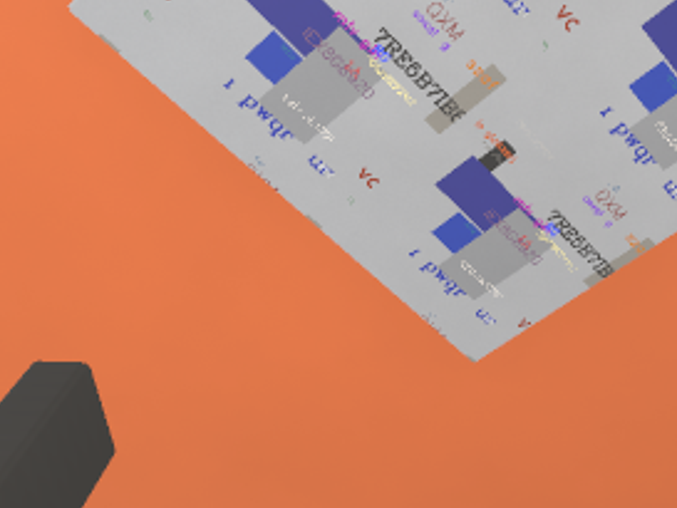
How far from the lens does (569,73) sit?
172 millimetres

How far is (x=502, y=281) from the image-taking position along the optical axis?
0.691 feet

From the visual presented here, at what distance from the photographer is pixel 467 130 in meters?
0.19

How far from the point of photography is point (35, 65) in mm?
210

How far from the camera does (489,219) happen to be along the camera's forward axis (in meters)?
0.20
